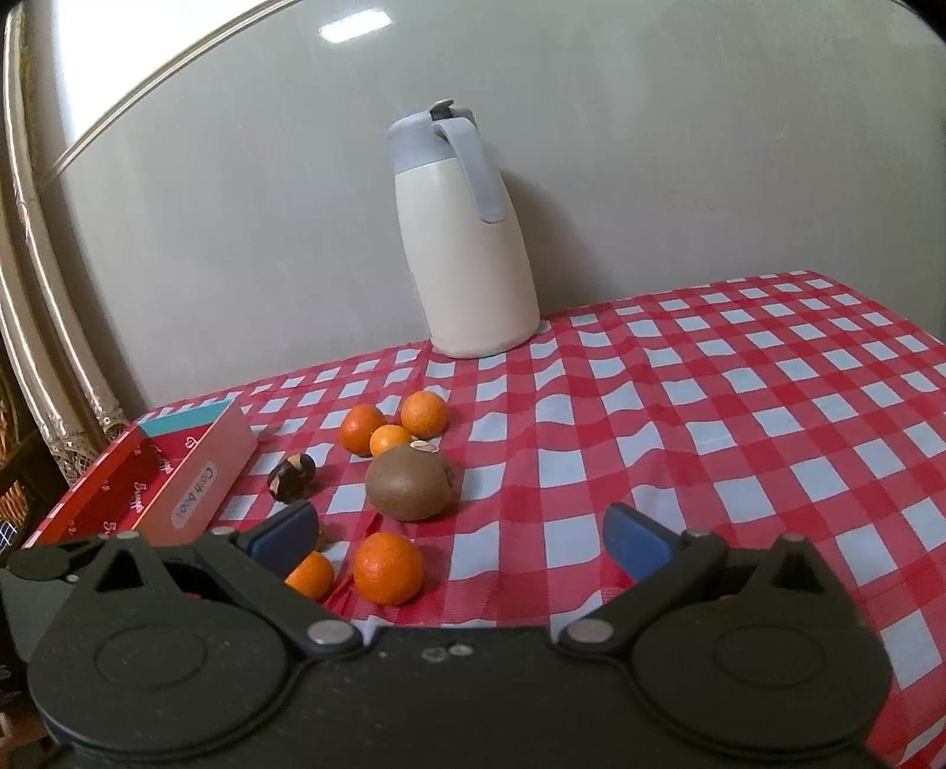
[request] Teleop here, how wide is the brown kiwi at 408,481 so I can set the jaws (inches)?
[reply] Approximately 2.2 in.
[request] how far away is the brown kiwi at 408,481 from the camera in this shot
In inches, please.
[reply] Looks like 10.2 in.
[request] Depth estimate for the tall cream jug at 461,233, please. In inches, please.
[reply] About 16.1 in from the camera.
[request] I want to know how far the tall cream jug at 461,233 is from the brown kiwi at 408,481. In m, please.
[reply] I'd say 0.260 m.
